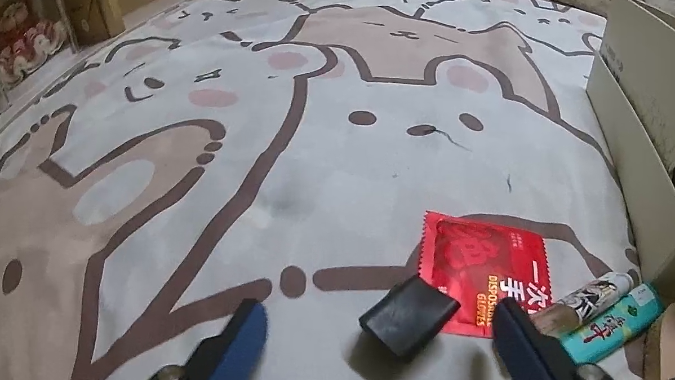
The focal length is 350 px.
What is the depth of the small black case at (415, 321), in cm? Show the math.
Actual span ≈ 2.3 cm
Endpoints: (387, 292), (432, 339)
Apparent span = sqrt((432 - 387)^2 + (339 - 292)^2) = 65 px
Distance = focal length * actual span / apparent span = 350 * 2.3 / 65 = 12.4 cm
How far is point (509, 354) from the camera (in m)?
0.093
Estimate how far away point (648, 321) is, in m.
0.124
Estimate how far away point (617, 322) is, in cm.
12.4
